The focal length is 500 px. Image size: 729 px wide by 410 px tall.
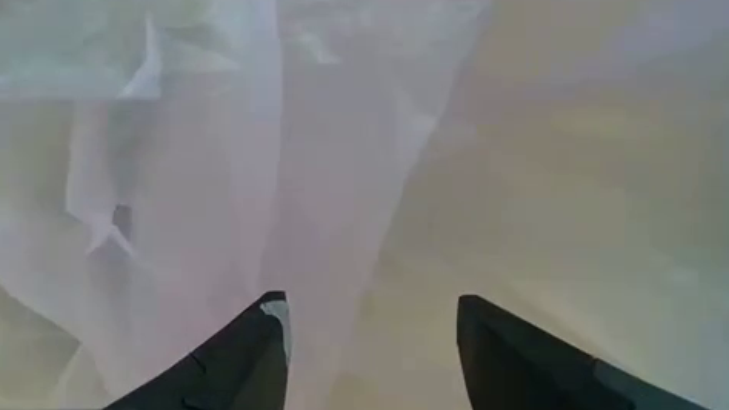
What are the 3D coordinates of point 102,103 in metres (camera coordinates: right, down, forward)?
(-0.117, -0.045, 0.218)

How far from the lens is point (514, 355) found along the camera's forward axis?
0.079 m

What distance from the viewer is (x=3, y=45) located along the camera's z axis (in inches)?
8.13

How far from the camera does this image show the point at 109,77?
0.722 feet

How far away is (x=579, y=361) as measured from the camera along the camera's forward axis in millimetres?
74

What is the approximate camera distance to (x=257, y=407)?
0.249 feet

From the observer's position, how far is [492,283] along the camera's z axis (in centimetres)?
23.2

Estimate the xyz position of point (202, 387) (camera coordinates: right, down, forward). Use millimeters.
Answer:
(-21, 24, 62)

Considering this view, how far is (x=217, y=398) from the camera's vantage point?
0.198ft

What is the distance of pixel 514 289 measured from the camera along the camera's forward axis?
0.760ft

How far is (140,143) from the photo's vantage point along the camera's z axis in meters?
0.219
